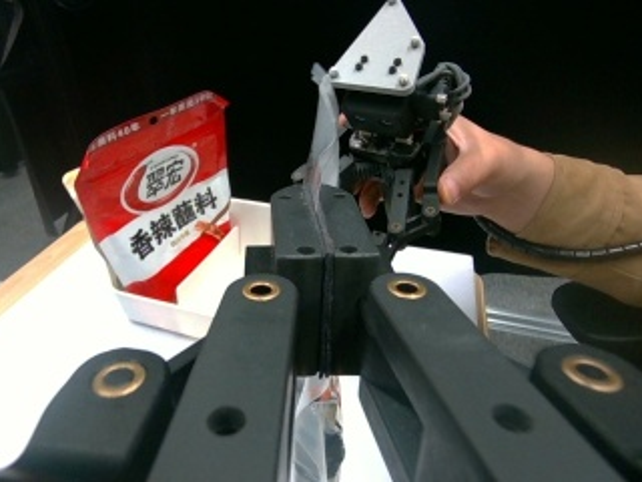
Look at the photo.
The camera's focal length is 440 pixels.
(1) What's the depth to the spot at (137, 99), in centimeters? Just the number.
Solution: 118
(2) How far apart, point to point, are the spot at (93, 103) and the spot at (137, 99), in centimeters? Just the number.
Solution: 20
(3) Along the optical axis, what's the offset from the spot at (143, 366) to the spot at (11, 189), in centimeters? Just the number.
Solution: 212
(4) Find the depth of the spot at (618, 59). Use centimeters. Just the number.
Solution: 77
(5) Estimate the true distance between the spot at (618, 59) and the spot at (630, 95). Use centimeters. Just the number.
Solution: 7
